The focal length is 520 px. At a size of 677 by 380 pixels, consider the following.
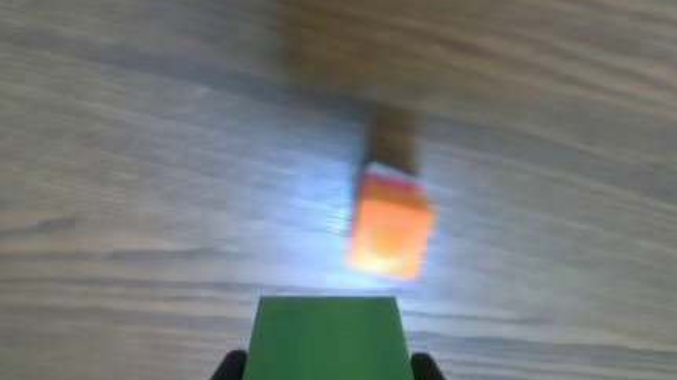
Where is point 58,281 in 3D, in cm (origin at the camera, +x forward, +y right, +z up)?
(28.1, -15.7, -5.2)

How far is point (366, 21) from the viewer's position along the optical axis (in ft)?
0.79

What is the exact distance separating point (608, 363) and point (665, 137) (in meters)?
0.12

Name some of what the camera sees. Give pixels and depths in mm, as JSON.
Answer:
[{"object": "orange cube", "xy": [385, 225], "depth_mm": 219}, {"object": "green cube", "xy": [327, 347], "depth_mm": 85}]

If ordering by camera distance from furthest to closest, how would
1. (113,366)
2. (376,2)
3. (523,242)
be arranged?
(113,366)
(523,242)
(376,2)

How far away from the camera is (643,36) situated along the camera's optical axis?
237mm

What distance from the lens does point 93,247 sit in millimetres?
274

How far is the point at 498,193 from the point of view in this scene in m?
0.26

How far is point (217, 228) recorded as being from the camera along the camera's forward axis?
0.877 feet

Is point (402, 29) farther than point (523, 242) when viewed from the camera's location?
No

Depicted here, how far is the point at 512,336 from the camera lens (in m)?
0.27

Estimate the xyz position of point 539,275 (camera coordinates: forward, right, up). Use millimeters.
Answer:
(264, 103, -44)

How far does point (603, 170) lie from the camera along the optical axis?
0.25 meters

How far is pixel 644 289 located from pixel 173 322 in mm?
252

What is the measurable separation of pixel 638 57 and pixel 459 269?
5.01 inches

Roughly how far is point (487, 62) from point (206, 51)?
0.13m

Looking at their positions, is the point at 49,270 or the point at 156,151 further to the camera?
the point at 49,270

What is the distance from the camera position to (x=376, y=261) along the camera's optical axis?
221 millimetres
